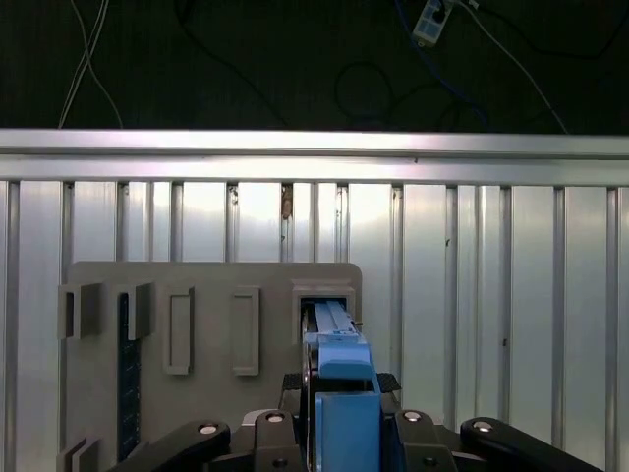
Q: Find the real distance, not the image one, between the surface at 453,179 and the surface at 63,22. Answer in meters. Answer in a sentence.
A: I'd say 1.319 metres.
Q: Which sits closer to the camera, the surface at 453,179 or the surface at 145,64, in this frame? Answer in a sentence.
A: The surface at 453,179 is nearer the lens.
Q: Depth of the surface at 448,22 minus depth of the surface at 429,276? Answer in meters. Tell me briefly.
A: 0.837 metres behind.
